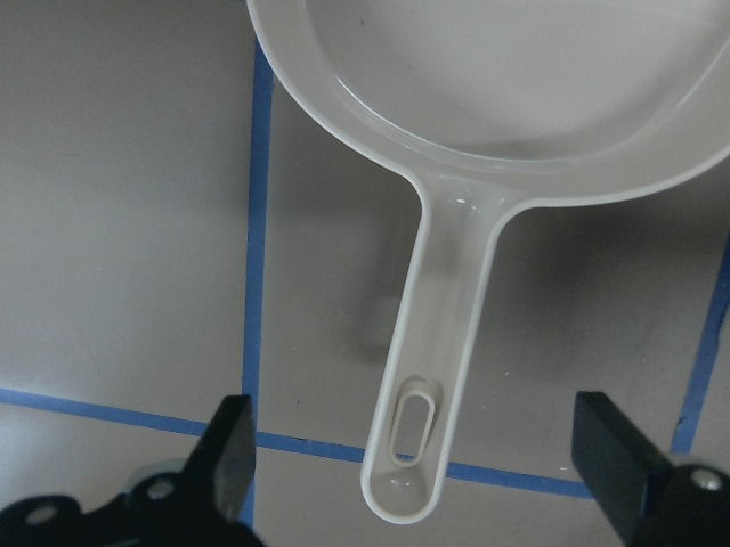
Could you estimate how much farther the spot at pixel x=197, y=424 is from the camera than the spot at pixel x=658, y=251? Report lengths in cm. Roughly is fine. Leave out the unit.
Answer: 6
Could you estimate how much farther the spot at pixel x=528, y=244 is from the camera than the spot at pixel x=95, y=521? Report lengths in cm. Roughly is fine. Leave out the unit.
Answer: 17
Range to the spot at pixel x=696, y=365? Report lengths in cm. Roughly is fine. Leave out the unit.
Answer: 27
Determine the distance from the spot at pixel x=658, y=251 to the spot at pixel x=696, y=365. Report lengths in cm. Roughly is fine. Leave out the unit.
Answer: 6
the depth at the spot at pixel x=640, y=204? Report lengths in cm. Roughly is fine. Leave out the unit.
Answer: 26
